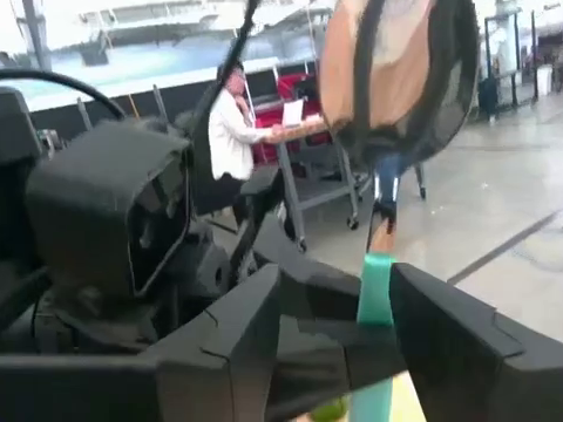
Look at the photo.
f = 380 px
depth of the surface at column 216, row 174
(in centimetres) 283.3
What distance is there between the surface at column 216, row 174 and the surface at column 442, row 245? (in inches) 67.4
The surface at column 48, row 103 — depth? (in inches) 150.4
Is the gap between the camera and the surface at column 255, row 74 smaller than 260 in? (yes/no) Yes.
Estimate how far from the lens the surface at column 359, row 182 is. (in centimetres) 356.7
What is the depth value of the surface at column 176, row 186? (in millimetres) 145
